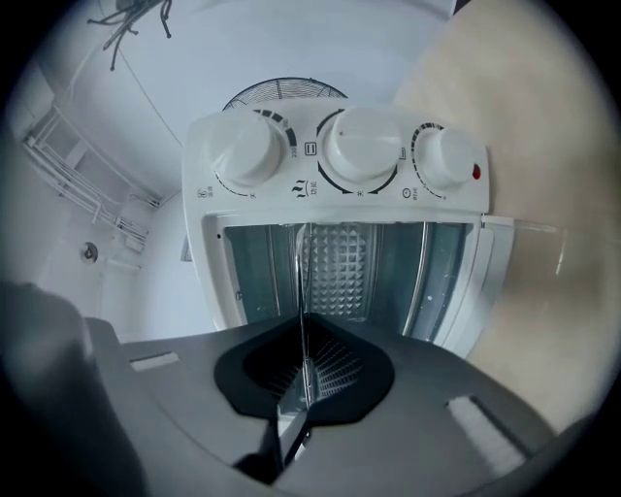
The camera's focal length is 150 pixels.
distance camera the surface at (191, 325)
[cm] 92.5
How far back from the lens is the surface at (215, 221) (cm)? 8.7
how far apart the surface at (215, 221) and the surface at (334, 311)
[cm] 37.8
Check which of the surface at (334, 311) and the surface at (441, 215) is farther from the camera. surface at (334, 311)
